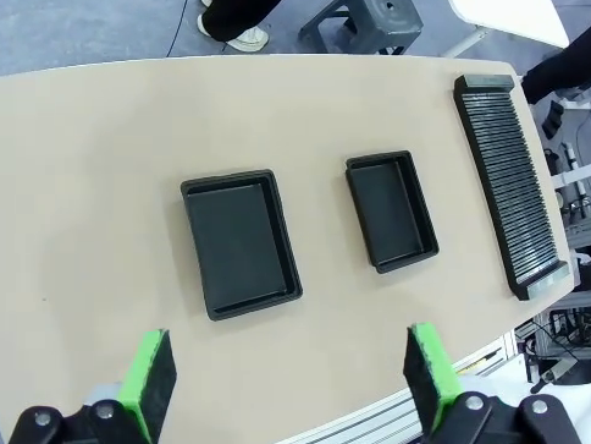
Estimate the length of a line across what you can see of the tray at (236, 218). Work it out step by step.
Real size ~ 18.9 cm
Opposite edges: (224, 177), (257, 310)
Size in the image = sqrt((257 - 224)**2 + (310 - 177)**2) = 137 px
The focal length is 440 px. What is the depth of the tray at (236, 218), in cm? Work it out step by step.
Depth = focal length * real size / size in the image = 440 * 18.9 / 137 = 60.7 cm
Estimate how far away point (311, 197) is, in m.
0.685
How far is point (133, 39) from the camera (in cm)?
152.1
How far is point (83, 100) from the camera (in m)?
0.573
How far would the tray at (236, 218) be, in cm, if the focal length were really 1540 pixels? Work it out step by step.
Depth = focal length * real size / size in the image = 1540 * 18.9 / 137 = 212.5 cm
